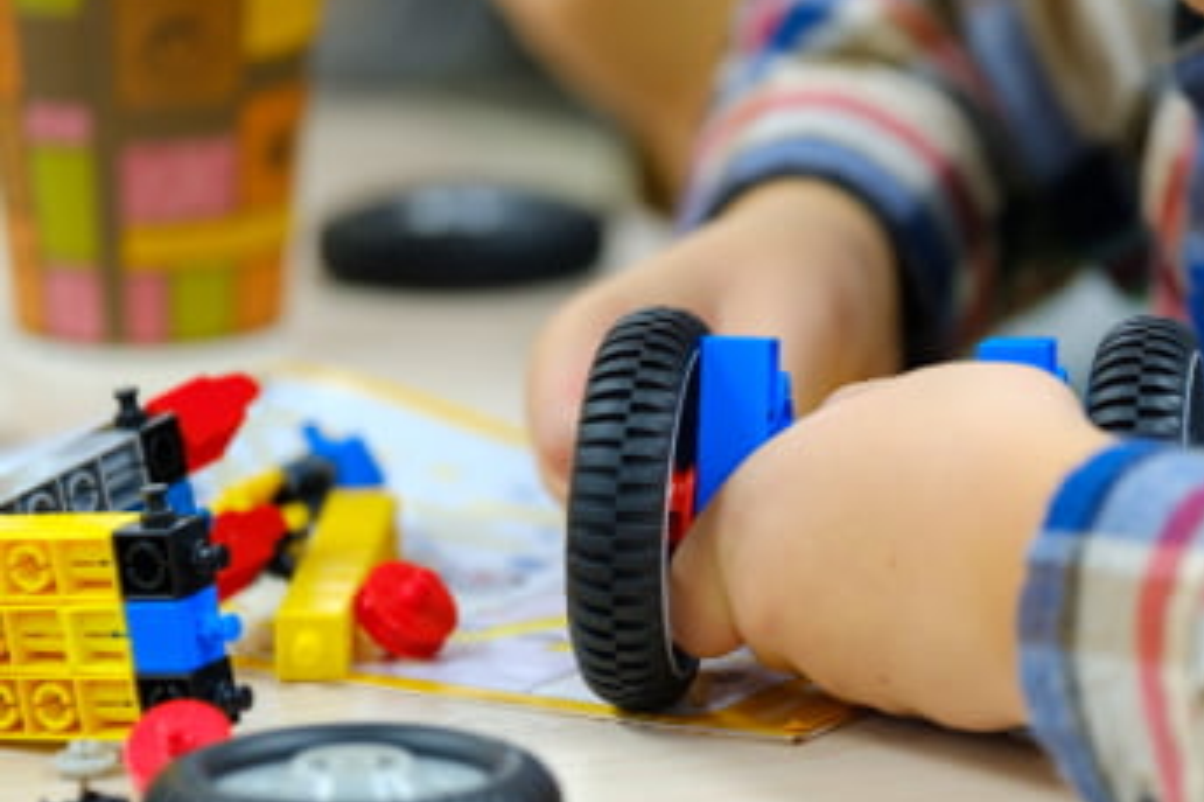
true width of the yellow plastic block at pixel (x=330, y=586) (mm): 14
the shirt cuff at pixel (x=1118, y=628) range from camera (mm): 675
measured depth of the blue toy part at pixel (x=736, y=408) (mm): 773
